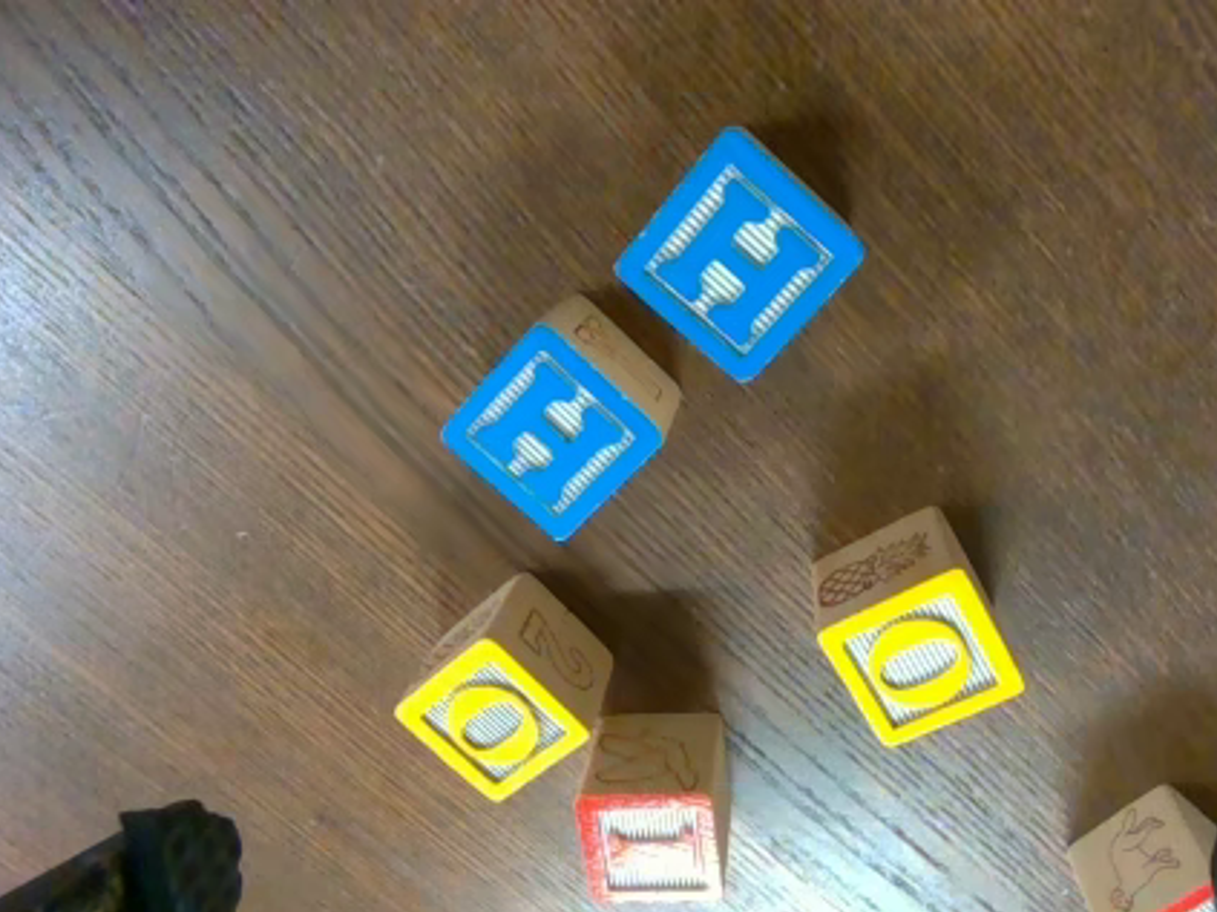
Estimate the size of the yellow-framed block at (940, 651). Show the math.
Physical size ≈ 2.9 cm
Endpoints: (853, 693), (993, 627)
Size in pixels = √((993 − 853)² + (693 − 627)²) = 155 px
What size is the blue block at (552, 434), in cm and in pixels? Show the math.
Physical size ≈ 3.0 cm
Endpoints: (490, 377), (615, 492)
Size in pixels = √((615 − 490)² + (492 − 377)²) = 170 px
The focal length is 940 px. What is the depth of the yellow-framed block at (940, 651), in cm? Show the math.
Distance = focal length × physical size ÷ size in pixels = 940 × 2.9 ÷ 155 = 17.6 cm
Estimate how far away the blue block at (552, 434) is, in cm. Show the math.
Distance = focal length × physical size ÷ size in pixels = 940 × 3.0 ÷ 170 = 16.6 cm
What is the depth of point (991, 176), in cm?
17.2
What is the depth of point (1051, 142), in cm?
16.8
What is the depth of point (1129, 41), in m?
0.161
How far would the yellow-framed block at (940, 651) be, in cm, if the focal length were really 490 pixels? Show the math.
Distance = focal length × physical size ÷ size in pixels = 490 × 2.9 ÷ 155 = 9.2 cm
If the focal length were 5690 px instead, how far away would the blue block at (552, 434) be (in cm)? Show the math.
Distance = focal length × physical size ÷ size in pixels = 5690 × 3.0 ÷ 170 = 100.4 cm
